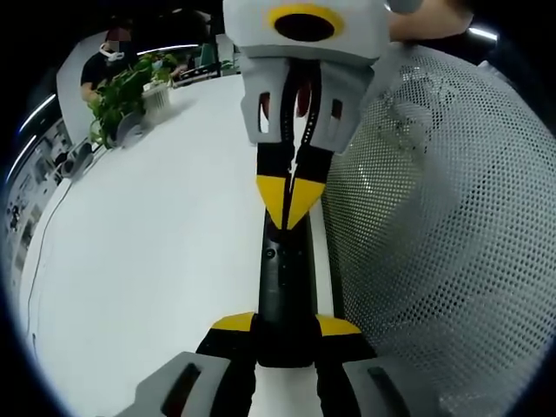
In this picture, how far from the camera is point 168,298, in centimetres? 12.6 cm
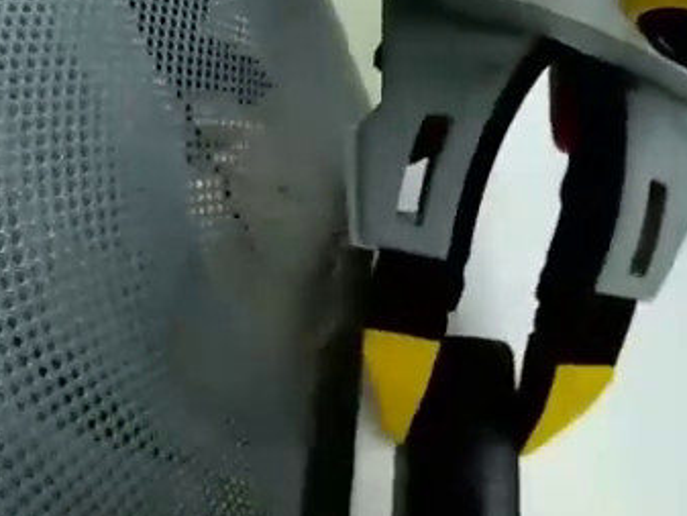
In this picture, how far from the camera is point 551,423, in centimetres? 11.8 cm
